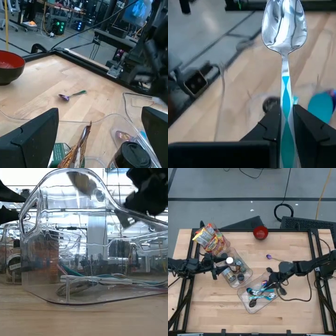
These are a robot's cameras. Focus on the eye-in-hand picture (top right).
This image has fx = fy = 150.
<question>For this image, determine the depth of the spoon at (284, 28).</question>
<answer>roughly 14.9 cm</answer>
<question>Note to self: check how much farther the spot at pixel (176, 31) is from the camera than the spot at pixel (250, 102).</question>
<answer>roughly 275.4 cm</answer>
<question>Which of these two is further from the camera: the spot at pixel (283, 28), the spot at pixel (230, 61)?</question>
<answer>the spot at pixel (230, 61)</answer>
